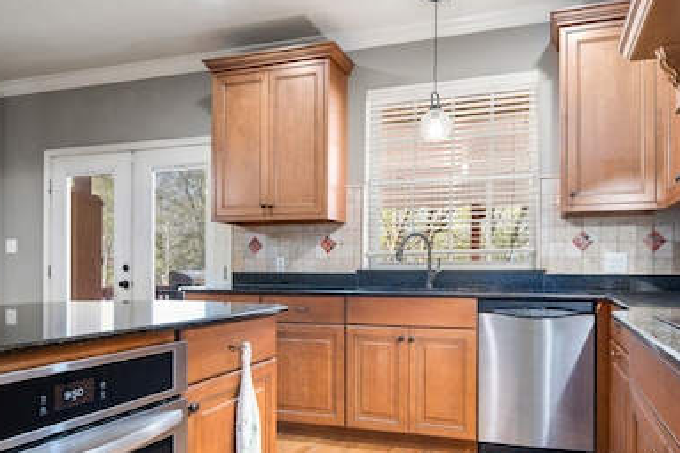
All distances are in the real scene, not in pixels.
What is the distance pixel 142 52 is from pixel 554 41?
303 cm

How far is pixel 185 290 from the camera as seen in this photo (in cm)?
359

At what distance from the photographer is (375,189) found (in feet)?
11.6

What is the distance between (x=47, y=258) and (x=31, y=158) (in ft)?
2.97

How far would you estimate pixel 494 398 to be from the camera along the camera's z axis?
8.26 ft

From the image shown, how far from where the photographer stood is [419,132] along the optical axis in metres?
3.15

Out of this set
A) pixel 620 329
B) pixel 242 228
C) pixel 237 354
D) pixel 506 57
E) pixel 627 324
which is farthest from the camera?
pixel 242 228

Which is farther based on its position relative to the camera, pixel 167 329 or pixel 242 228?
pixel 242 228

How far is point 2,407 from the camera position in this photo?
99cm

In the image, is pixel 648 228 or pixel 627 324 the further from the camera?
pixel 648 228

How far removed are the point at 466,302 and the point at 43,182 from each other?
12.9 ft

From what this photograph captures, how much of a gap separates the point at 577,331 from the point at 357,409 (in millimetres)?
1297

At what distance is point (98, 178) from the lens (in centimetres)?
449

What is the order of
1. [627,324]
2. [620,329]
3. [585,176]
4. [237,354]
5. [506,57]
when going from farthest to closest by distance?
[506,57] > [585,176] > [620,329] > [237,354] > [627,324]

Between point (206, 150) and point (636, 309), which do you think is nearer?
point (636, 309)

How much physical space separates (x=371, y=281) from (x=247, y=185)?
1.08 m

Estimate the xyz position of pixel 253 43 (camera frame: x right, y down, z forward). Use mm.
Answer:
(-612, -1316, 3872)

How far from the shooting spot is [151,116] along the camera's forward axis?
4.33 metres

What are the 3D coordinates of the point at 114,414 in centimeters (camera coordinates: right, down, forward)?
(-54, 46, 122)

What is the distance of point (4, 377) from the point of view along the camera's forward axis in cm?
99

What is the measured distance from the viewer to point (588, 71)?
108 inches

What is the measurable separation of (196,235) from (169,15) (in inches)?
61.7

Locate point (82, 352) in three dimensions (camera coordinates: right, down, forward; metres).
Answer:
(-0.58, 0.29, 1.17)
